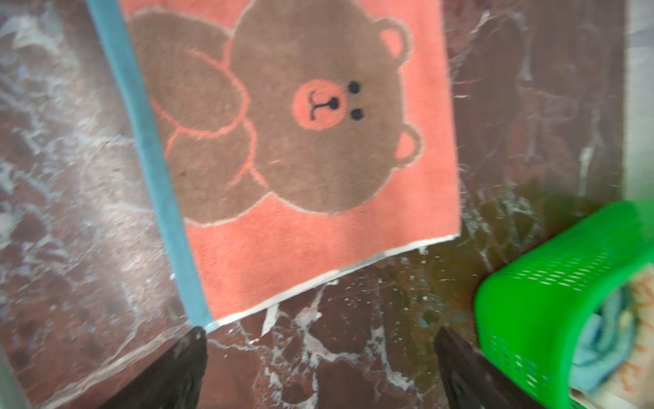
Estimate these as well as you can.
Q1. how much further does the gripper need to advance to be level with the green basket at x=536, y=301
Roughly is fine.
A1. The green basket: 0.09 metres.

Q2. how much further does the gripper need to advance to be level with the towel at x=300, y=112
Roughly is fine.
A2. The towel at x=300, y=112: 0.13 metres.

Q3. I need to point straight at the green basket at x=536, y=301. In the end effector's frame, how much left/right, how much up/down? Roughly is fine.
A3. To center the green basket at x=536, y=301 on the tool axis, the gripper moves 0.20 metres to the right and 0.08 metres down.

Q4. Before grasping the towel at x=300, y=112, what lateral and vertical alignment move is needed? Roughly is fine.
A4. Jog 0.01 metres to the left and 0.07 metres up.

